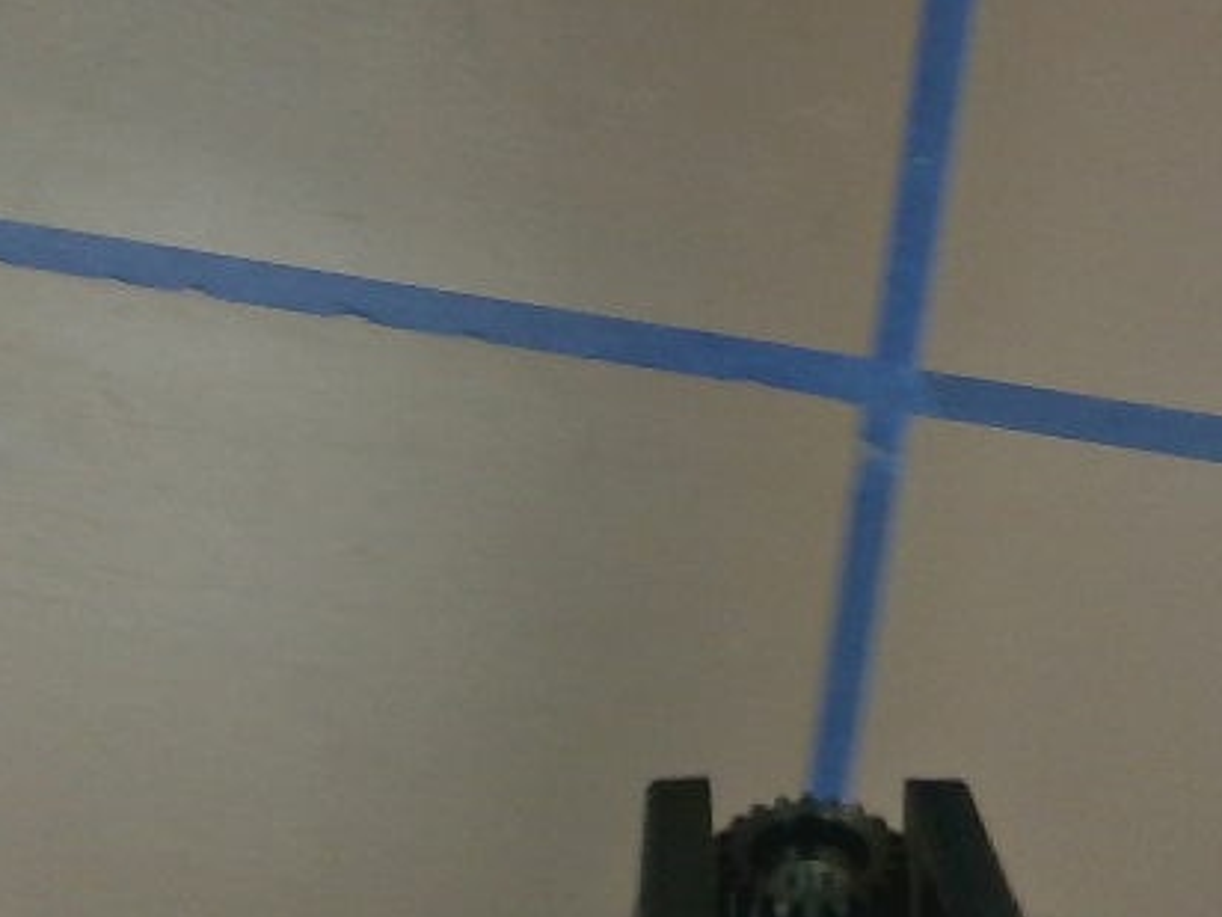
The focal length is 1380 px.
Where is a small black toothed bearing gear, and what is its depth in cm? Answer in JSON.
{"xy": [814, 912], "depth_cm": 12.9}
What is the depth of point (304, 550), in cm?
31.8
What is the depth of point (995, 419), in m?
0.290
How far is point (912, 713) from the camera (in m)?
0.312
